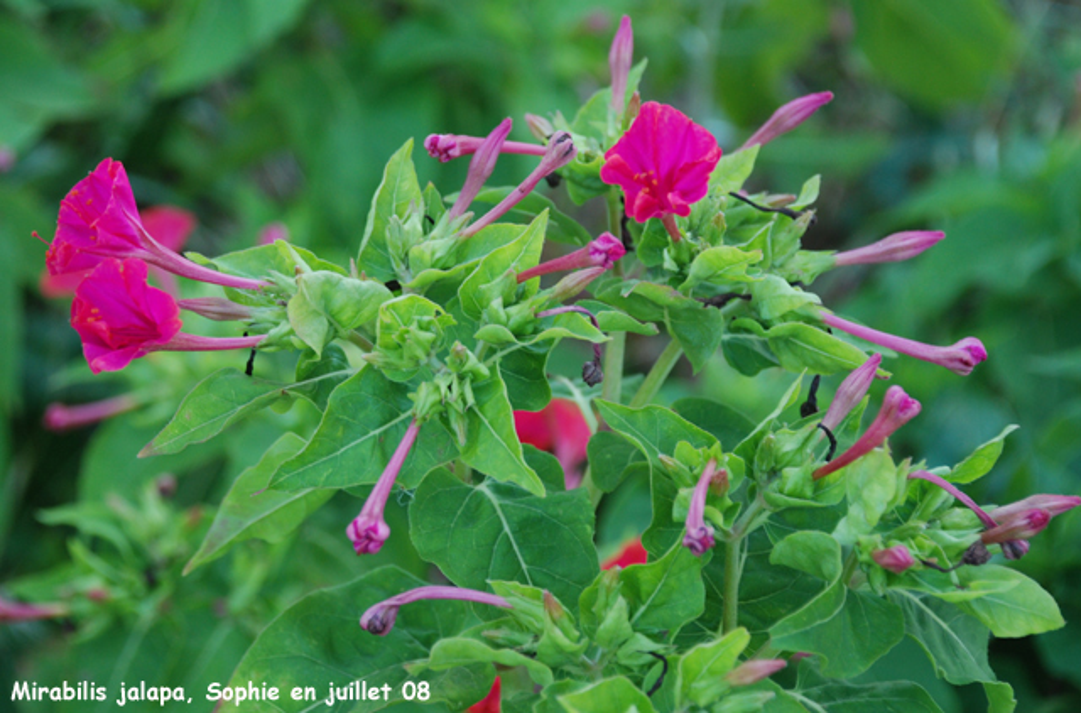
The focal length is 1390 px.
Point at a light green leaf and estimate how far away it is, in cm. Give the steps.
Position in the image: (505, 534)
Edges: (409, 512), (595, 555)
Size in the image = √((595 − 409)² + (555 − 512)²) = 191 px
Real size ≈ 4.9 cm
Distance from the camera = focal length × real size ÷ size in the image = 1390 × 4.9 ÷ 191 = 35.7 cm
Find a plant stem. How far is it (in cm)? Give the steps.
Position in the image: (732, 583)
Edges: (727, 632), (737, 536)
Size in the image = √((737 − 727)² + (632 − 536)²) = 97 px
Real size ≈ 2.4 cm
Distance from the camera = focal length × real size ÷ size in the image = 1390 × 2.4 ÷ 97 = 34.4 cm
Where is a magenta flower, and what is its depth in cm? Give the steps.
Position in the image: (117, 232)
Edges: (61, 206), (257, 288)
Size in the image = √((257 − 61)² + (288 − 206)²) = 212 px
Real size ≈ 5.4 cm
Distance from the camera = focal length × real size ÷ size in the image = 1390 × 5.4 ÷ 212 = 35.4 cm
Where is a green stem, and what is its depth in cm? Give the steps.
Position in the image: (613, 367)
Edges: (612, 401), (617, 332)
Size in the image = √((617 − 612)² + (401 − 332)²) = 69 px
Real size ≈ 2.0 cm
Distance from the camera = focal length × real size ÷ size in the image = 1390 × 2.0 ÷ 69 = 40.3 cm
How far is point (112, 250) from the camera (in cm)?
35.3
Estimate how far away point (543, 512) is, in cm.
36.1
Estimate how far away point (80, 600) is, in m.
0.518
